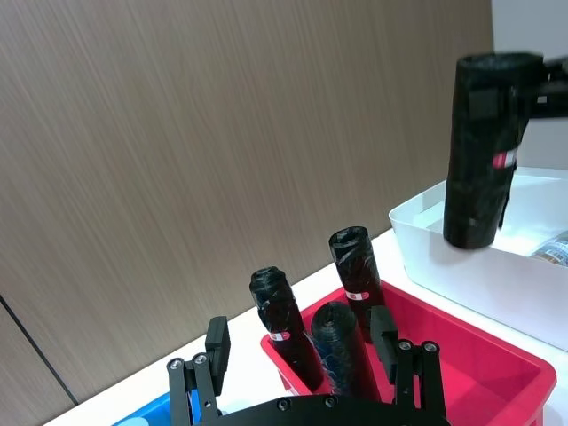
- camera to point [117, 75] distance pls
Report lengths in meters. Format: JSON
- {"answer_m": 0.457}
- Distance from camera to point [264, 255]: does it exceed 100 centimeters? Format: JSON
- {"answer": false}
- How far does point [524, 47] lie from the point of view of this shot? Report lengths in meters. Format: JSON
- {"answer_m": 0.700}
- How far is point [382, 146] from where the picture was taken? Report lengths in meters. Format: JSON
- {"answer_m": 0.679}
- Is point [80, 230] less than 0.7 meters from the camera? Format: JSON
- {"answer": true}
